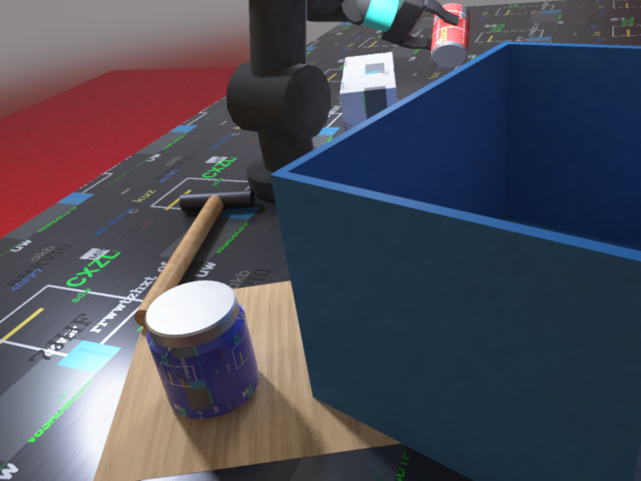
**How far away from the viewer does the hammer at [193, 238] sit?**
30.9 inches, roughly.

**distance from the hammer at [193, 238] to the can at [451, 38]?**
About 27.7 inches apart.

**The jar at [202, 349] or the can at [451, 38], farther from camera?**
The can sits farther back.

**The spot at pixel [379, 261] or the spot at pixel [292, 123]: which one is farther away from the camera?**
The spot at pixel [292, 123] is further.

**For this image, determine the depth of the spot at pixel [465, 25].**
Maybe 47.4 inches.

**Can you tell me which is farther away, the spot at pixel [522, 139] or the spot at pixel [589, 49]?**
That would be the spot at pixel [522, 139].

**the depth at the spot at pixel [639, 187]?**
About 25.1 inches.

